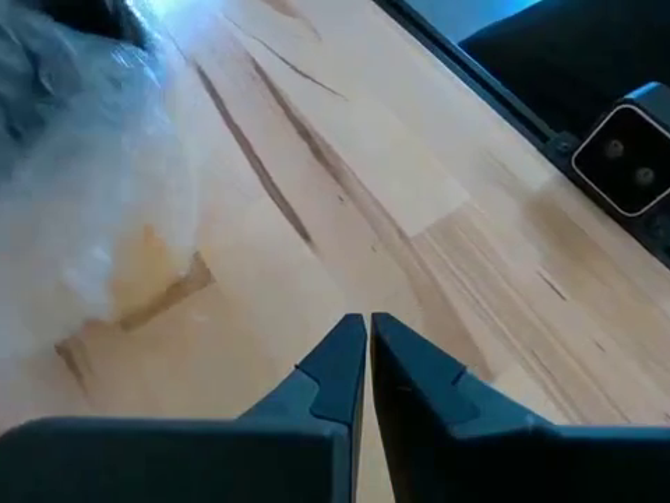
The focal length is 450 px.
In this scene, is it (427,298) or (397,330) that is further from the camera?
(427,298)

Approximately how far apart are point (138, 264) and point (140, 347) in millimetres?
33

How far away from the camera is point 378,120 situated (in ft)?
0.82

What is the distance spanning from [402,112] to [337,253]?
0.10 meters

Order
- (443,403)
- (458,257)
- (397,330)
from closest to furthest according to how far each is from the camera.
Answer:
(443,403)
(397,330)
(458,257)

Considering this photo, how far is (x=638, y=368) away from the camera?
194 millimetres

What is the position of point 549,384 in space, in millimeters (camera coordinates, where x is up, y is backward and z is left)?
(-55, -187, -89)

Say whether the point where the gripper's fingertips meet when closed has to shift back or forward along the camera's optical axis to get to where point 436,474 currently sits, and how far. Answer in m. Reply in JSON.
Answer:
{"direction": "back", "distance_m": 0.048}

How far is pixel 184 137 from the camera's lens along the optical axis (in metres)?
0.23

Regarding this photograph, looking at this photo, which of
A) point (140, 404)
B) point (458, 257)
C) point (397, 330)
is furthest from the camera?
point (458, 257)

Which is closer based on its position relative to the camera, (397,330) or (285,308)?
(397,330)

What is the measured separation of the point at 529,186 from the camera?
236mm

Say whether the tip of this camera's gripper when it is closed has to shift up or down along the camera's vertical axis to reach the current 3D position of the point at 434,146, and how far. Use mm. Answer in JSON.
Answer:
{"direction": "up", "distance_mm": 77}

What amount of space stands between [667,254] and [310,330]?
0.18 m

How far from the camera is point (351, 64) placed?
27.0cm

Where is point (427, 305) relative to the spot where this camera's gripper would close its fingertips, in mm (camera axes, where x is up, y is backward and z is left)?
(-4, -90, -33)

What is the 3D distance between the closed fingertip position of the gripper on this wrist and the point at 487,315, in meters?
0.11

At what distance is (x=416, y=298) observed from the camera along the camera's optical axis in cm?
20.1

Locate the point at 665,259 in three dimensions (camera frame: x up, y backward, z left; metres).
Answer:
(-0.004, -0.221, -0.161)

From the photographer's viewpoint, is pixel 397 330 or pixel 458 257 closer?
pixel 397 330

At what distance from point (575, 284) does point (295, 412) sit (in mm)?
191

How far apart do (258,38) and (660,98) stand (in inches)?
8.38

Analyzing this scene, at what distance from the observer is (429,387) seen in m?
0.07

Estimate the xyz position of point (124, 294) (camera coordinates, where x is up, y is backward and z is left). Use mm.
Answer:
(-18, -186, 88)

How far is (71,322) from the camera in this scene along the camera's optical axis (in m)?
0.18

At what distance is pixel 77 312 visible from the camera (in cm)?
18.2

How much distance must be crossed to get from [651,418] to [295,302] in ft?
0.50
